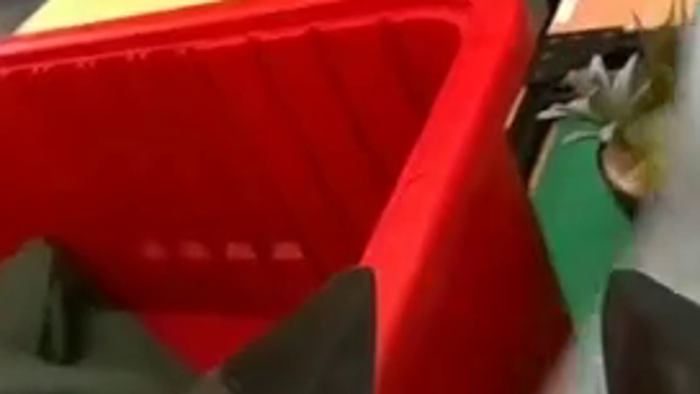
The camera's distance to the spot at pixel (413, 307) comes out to 18.2 centimeters.
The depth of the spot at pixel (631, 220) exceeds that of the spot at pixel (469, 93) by 21.5 centimeters.
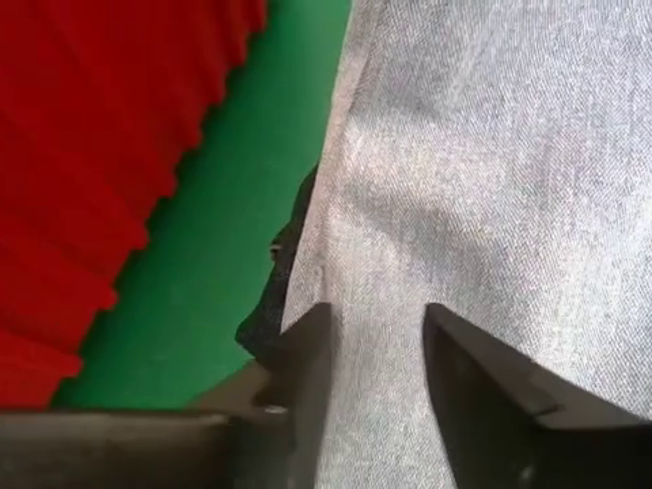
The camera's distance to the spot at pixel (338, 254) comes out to 15.5 centimeters.
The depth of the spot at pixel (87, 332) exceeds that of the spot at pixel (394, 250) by 4.6 centimeters.
